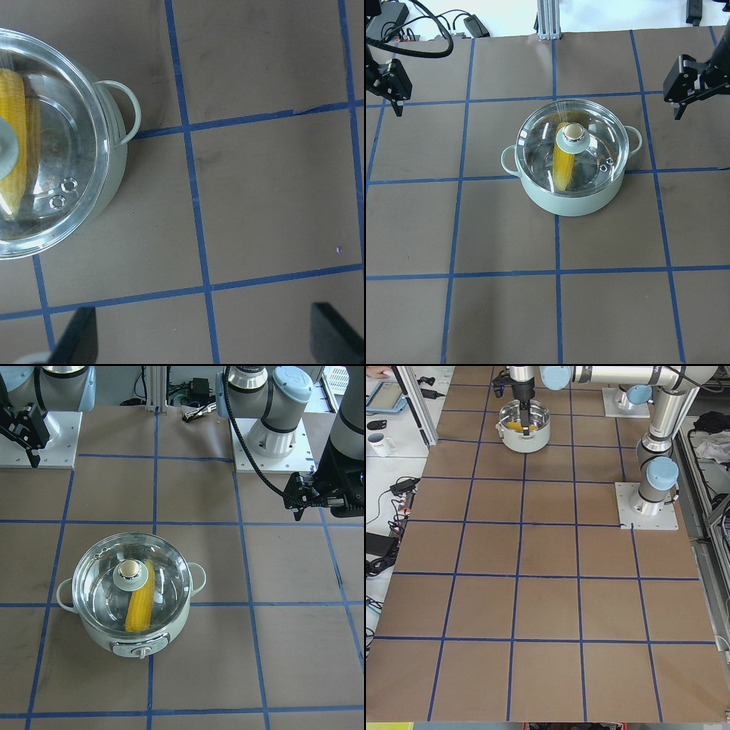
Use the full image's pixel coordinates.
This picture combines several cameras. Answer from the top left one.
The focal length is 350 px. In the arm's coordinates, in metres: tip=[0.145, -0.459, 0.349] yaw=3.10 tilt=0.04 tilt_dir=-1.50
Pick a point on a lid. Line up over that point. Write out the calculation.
Lid: pixel (59, 136)
Spot straight below the gripper: (185, 209)
Gap right in the picture ≈ -0.150 m
Gap up in the picture ≈ 0.101 m
Picture right, in the arm's axes = (cos(yaw), sin(yaw)) = (cos(3.10), sin(3.10)) = (-0.999, 0.042)
Picture up, in the arm's axes = (-sin(yaw), cos(yaw)) = (-0.042, -0.999)
Move = gap right · picture right + gap up · picture up = -0.150 · (-0.999, 0.042) + 0.101 · (-0.042, -0.999) = (0.146, -0.107) m
New position = tip + move = (0.145, -0.459) + (0.146, -0.107) = (0.291, -0.566) m
Distance to move = √(0.146² + (-0.107)²) = 0.181 m
Lined up before moving (within 0.02 m)? 0.181 ≥ 0.02, so no
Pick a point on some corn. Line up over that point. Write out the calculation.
Corn: pixel (5, 106)
Spot straight below the gripper: (185, 209)
Gap right in the picture ≈ -0.205 m
Gap up in the picture ≈ 0.135 m
Picture right, in the arm's axes = (cos(yaw), sin(yaw)) = (cos(3.10), sin(3.10)) = (-0.999, 0.042)
Picture up, in the arm's axes = (-sin(yaw), cos(yaw)) = (-0.042, -0.999)
Move = gap right · picture right + gap up · picture up = -0.205 · (-0.999, 0.042) + 0.135 · (-0.042, -0.999) = (0.199, -0.143) m
New position = tip + move = (0.145, -0.459) + (0.199, -0.143) = (0.344, -0.602) m
Distance to move = √(0.199² + (-0.143)²) = 0.245 m
Lined up before moving (within 0.02 m)? 0.245 ≥ 0.02, so no
